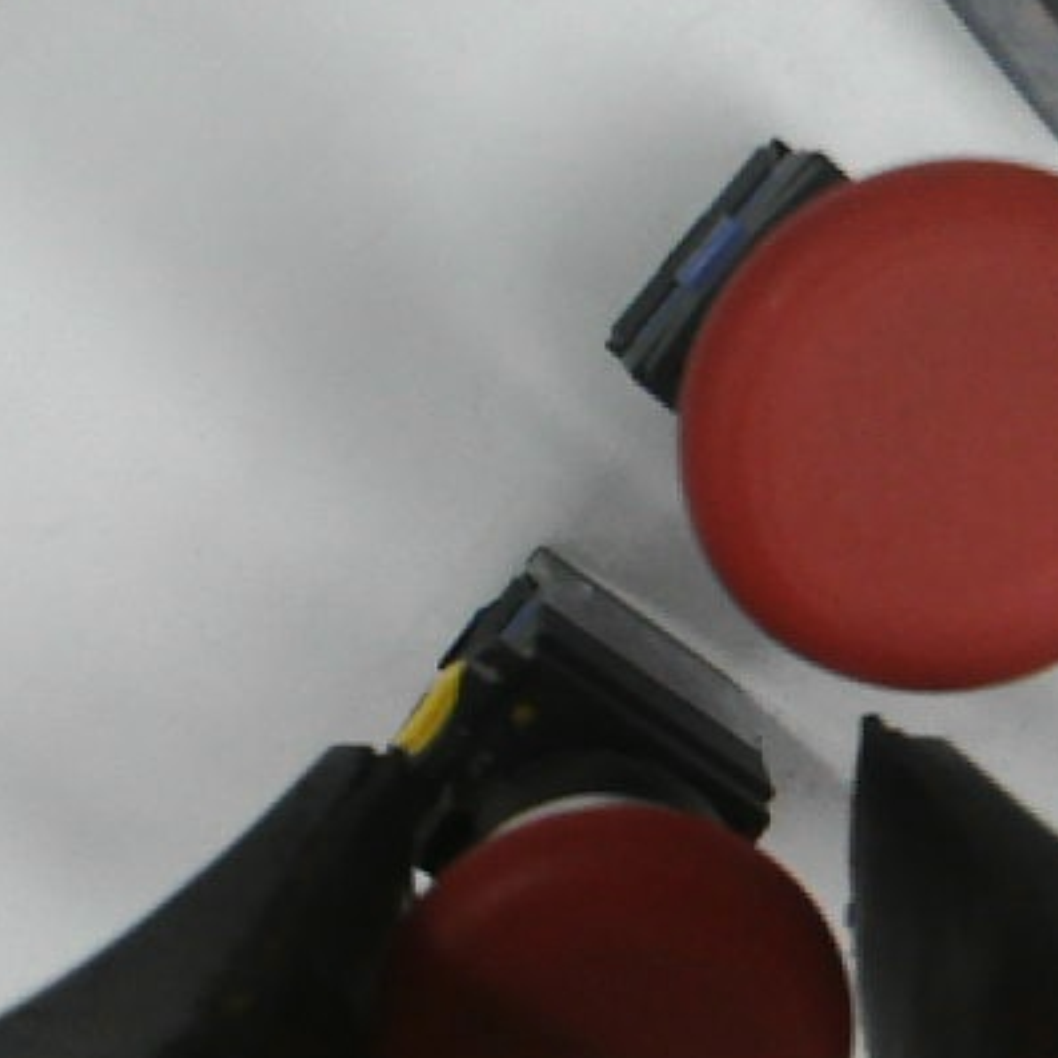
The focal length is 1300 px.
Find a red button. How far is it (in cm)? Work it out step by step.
Pixel: (950, 401)
Endpoints: (937, 162), (962, 687)
Size in the image = √((962 - 937)² + (687 - 162)²) = 526 px
True size ≈ 3.8 cm
Depth = focal length × true size / size in the image = 1300 × 3.8 / 526 = 9.4 cm
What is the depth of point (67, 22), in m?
0.153
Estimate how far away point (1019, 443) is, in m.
0.092
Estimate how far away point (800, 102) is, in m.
0.159
